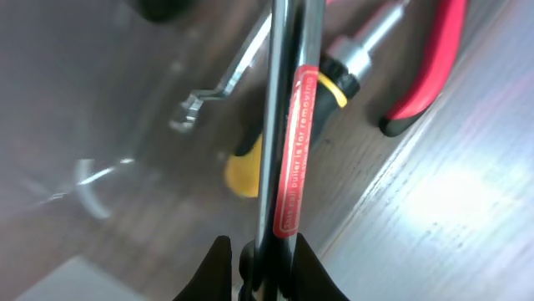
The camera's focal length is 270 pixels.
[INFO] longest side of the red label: 43 mm
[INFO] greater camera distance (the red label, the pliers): the pliers
